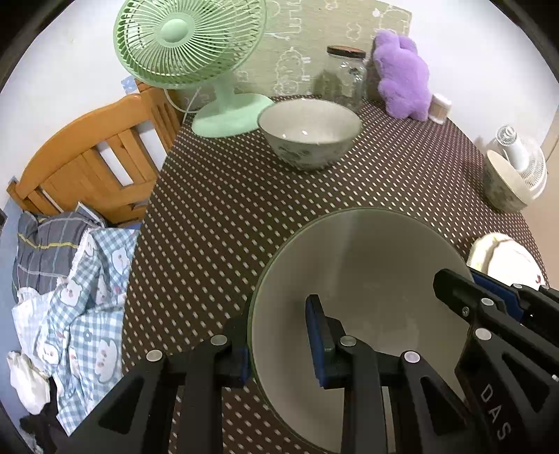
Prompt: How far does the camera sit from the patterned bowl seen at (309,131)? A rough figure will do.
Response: The camera is 11 inches from the patterned bowl seen at (309,131).

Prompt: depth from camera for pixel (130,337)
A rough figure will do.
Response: Close to 7 inches.

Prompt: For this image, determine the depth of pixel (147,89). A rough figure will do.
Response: Approximately 12 inches.

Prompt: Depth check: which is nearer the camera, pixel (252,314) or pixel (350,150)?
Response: The nearer one is pixel (252,314).

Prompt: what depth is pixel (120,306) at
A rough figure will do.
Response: 17 inches or so.

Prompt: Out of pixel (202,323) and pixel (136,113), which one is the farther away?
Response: pixel (136,113)

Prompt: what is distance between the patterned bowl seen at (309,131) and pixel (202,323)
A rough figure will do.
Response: Close to 11 inches.

